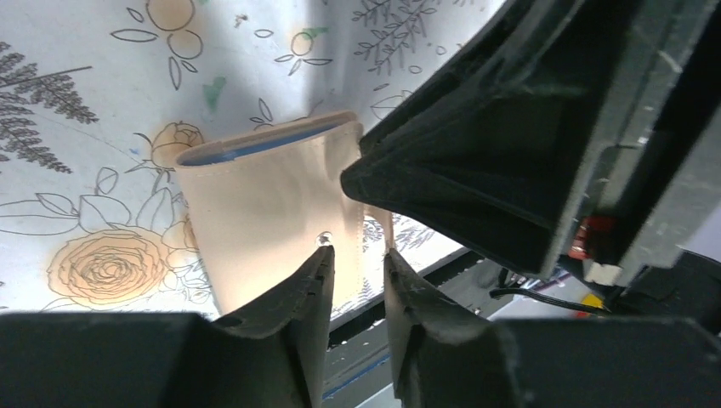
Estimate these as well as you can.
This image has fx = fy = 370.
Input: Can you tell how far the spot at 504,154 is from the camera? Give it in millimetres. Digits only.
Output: 105
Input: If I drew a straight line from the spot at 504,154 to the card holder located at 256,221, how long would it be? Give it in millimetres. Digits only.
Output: 95
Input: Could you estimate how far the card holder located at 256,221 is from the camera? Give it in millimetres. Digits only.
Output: 145
